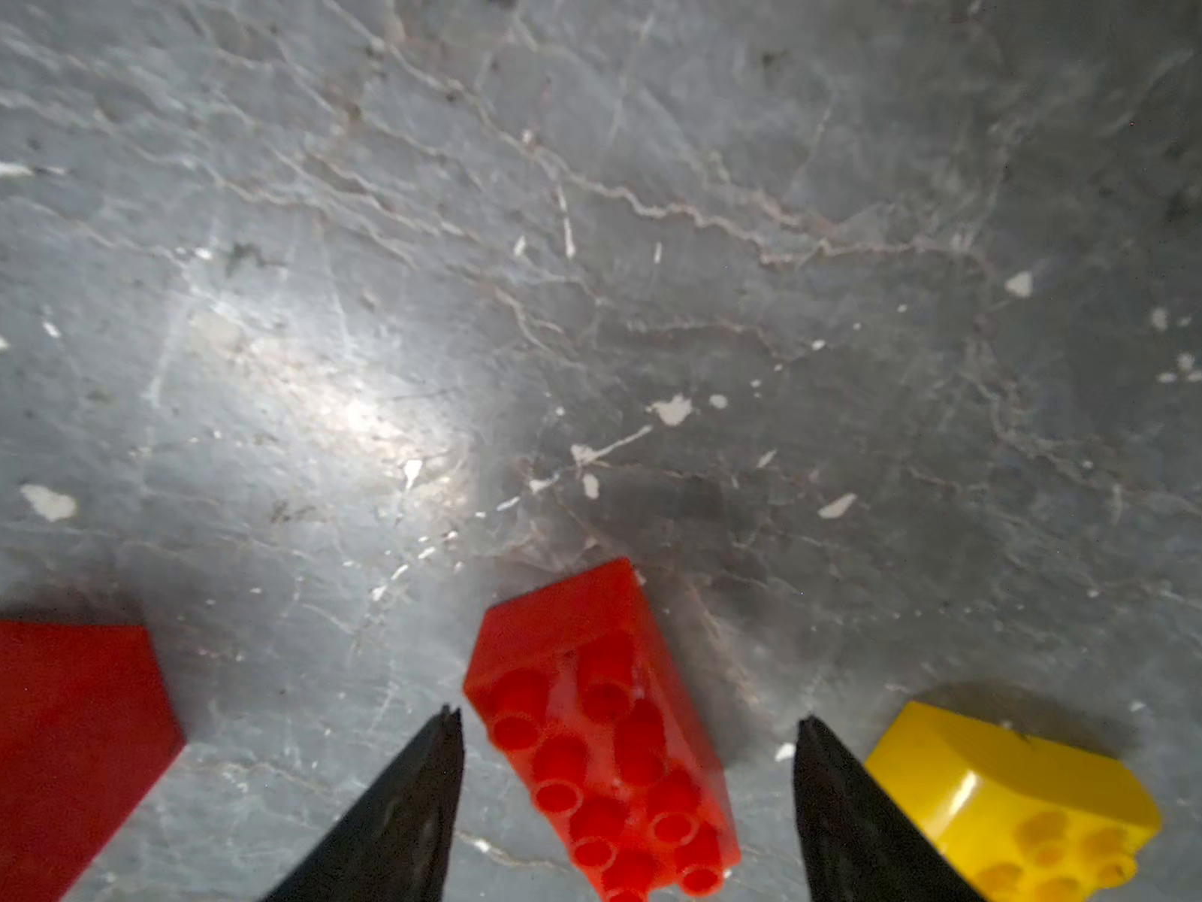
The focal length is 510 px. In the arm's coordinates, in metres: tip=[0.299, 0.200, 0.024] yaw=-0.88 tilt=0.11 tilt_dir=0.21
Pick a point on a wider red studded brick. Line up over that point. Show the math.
Wider red studded brick: at (602, 727)
Going straight down, the gripper lands at: (637, 741)
Error right in the picture ≈ -0.007 m
Error up in the picture ≈ 0.007 m
Picture right, in the arm's axes = (cos(yaw), sin(yaw)) = (cos(-0.88), sin(-0.88)) = (0.637, -0.771)
Picture up, in the arm's axes = (-sin(yaw), cos(yaw)) = (0.771, 0.637)
Move = error right · picture right + error up · picture up = -0.007 · (0.637, -0.771) + 0.007 · (0.771, 0.637) = (0.001, 0.010) m
Target = tip + move = (0.299, 0.200) + (0.001, 0.010) = (0.300, 0.210) m
Length of the move = √(0.001² + 0.010²) = 0.010 m
Already lined up (within 0.02 m)? 0.010 < 0.02, so yes
